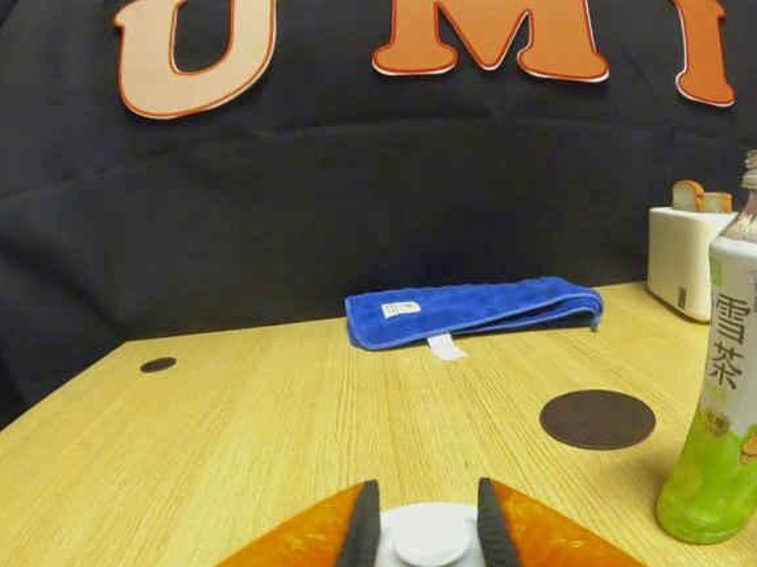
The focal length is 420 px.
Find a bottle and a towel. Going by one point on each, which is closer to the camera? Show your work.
Bottle: pixel (751, 359), depth ≈ 13.1 cm
Towel: pixel (474, 309), depth ≈ 58.5 cm
Compare the depths: 13.1 < 58.5
Closer: bottle
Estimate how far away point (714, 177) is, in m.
0.535
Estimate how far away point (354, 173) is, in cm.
57.5
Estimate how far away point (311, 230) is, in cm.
60.7
